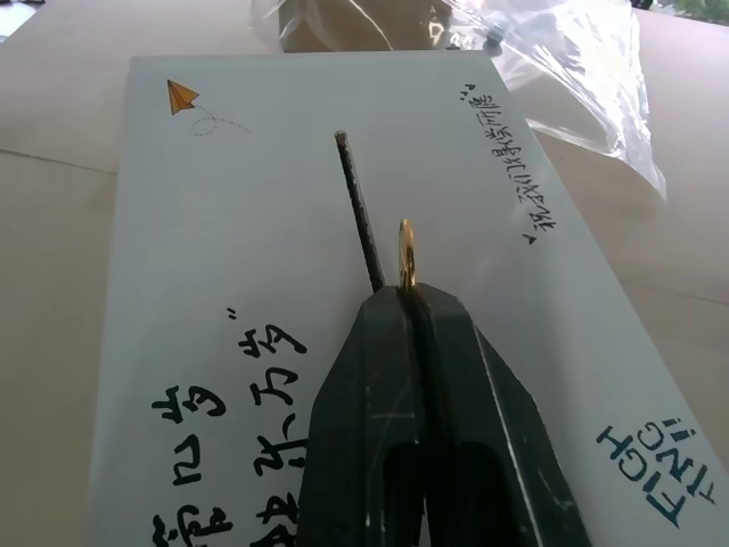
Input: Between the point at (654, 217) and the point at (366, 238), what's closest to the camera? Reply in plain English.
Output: Closer: the point at (366, 238)
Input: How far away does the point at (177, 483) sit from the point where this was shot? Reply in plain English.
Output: Somewhere near 3.1 inches.
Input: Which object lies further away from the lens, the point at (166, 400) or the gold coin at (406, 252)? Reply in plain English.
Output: The gold coin at (406, 252) sits farther back.
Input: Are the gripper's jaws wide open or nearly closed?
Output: The jaws are nearly closed.
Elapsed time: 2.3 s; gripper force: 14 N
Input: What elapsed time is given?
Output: 2.3 s
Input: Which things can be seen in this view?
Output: Gripper, gold item, dark thin rod, printed board, clear plastic wrapping
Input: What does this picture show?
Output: A dark gripper holds a thin, round gold item over a pale board printed with Chinese writing and a small paper plane.
